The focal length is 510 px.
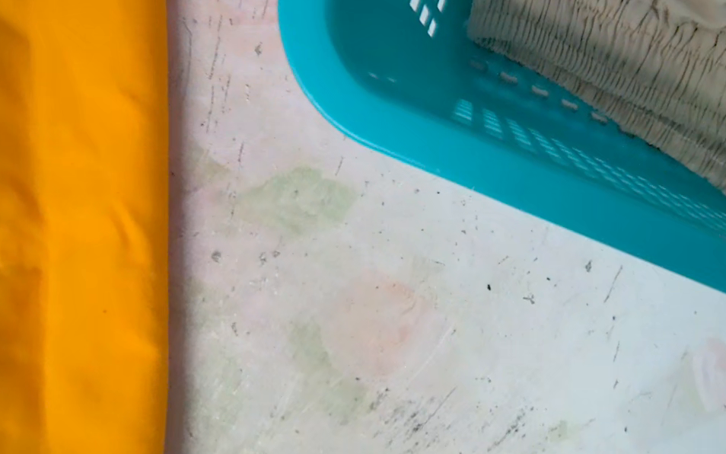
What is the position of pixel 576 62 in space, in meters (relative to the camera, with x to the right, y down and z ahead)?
(0.094, -0.067, 0.209)

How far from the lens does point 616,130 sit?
216mm

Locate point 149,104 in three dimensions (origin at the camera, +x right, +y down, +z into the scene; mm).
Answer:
(-82, -47, 235)

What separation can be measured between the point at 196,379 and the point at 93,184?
90mm

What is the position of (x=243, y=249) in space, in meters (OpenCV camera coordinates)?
(-0.049, 0.009, 0.252)

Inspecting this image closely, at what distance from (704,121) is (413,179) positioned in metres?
0.14

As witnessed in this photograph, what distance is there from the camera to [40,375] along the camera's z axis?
0.786ft

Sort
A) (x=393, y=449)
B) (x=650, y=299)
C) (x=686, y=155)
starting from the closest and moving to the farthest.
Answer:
1. (x=686, y=155)
2. (x=650, y=299)
3. (x=393, y=449)

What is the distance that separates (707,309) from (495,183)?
0.18 metres

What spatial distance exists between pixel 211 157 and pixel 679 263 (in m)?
0.20

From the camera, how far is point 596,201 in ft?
0.40

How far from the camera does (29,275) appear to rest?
0.24m

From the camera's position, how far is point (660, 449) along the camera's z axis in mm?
234

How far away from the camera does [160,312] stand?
24.3 cm

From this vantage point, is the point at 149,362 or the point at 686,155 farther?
the point at 149,362

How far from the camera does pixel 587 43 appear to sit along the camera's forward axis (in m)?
0.21

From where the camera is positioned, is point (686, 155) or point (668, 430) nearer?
point (686, 155)

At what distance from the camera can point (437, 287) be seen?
9.51 inches

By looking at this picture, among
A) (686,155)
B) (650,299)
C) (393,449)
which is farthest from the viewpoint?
(393,449)

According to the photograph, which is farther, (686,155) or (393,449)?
(393,449)

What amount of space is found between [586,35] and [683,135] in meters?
0.06

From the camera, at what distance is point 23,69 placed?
0.23 metres
